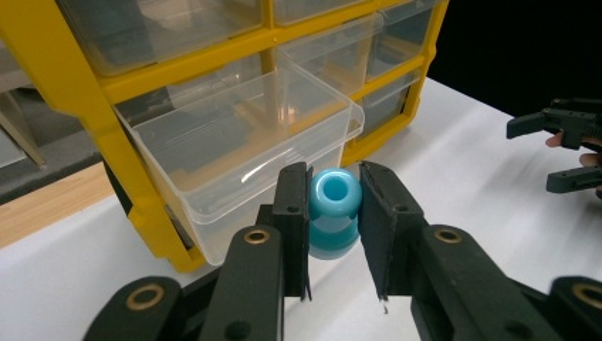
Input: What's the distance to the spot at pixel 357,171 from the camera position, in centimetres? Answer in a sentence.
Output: In camera coordinates, the spot at pixel 357,171 has a depth of 42.1 centimetres.
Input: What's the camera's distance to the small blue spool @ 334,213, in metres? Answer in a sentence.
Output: From the viewpoint of this photo, the small blue spool @ 334,213 is 0.090 metres away.
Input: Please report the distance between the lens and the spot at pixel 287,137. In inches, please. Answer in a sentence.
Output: The spot at pixel 287,137 has a depth from the camera of 10.6 inches.
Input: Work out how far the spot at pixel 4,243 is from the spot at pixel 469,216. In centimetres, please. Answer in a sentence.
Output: From the spot at pixel 4,243 to the spot at pixel 469,216 it is 55.4 centimetres.
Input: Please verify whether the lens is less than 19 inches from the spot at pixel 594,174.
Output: Yes.
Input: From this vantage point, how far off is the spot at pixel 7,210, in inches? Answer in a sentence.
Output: From the viewpoint of this photo, the spot at pixel 7,210 is 15.4 inches away.
